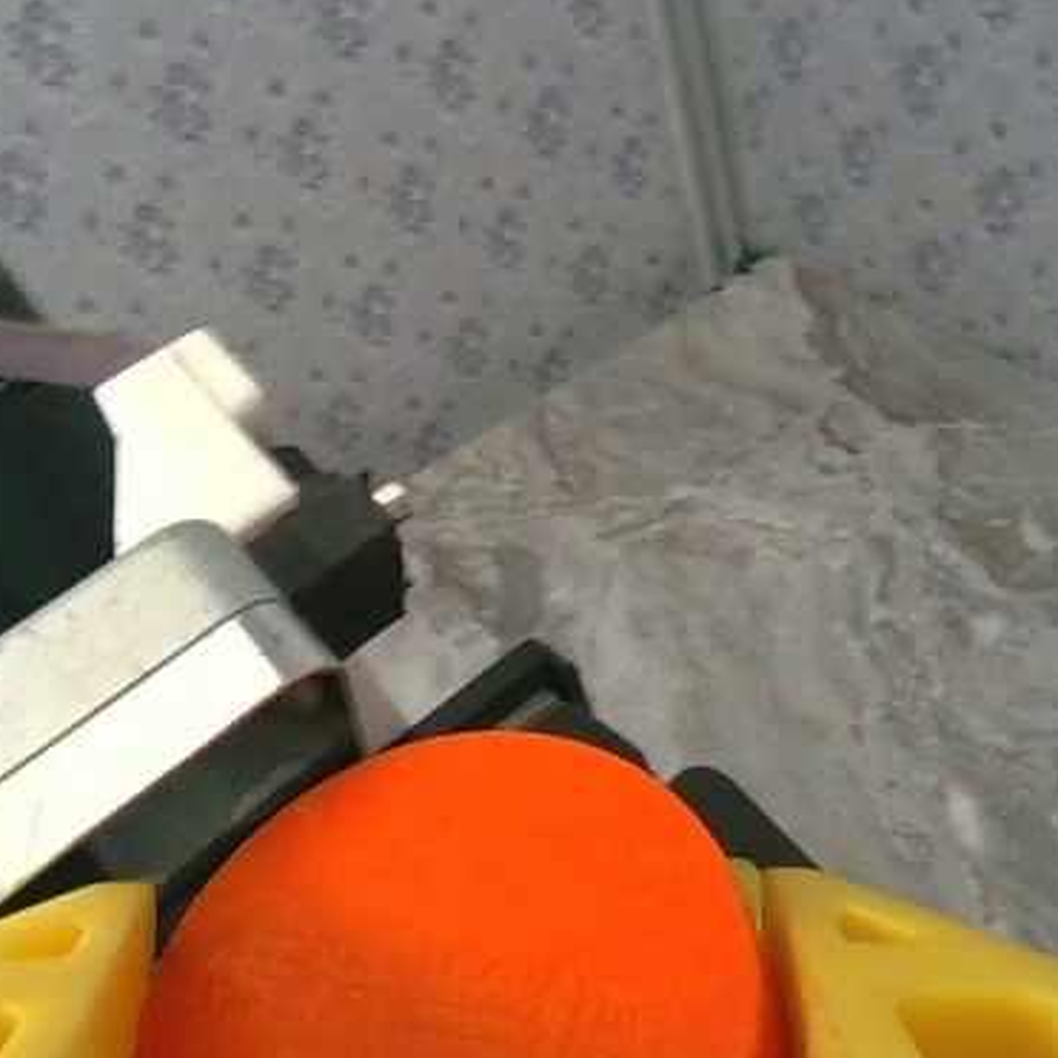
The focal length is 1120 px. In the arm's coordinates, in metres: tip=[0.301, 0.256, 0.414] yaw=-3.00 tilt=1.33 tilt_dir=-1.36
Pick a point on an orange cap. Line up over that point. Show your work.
Orange cap: pixel (466, 951)
Where the gripper would land: (452, 941)
Offset right in the picture ≈ 0.004 m
Offset up in the picture ≈ -0.008 m
Picture right, in the arm's axes = (cos(yaw), sin(yaw)) = (cos(-3.00), sin(-3.00)) = (-0.990, -0.141)
Picture up, in the arm's axes = (-sin(yaw), cos(yaw)) = (0.141, -0.990)
Move = offset right × picture right + offset up × picture up = 0.004 × (-0.990, -0.141) + (-0.008) × (0.141, -0.990) = (-0.005, 0.007) m
Target = tip + move = (0.301, 0.256) + (-0.005, 0.007) = (0.296, 0.263) m
Length of the move = √((-0.005)² + 0.007²) = 0.009 m
Lined up before moving (within 0.02 m)? 0.009 < 0.02, so yes
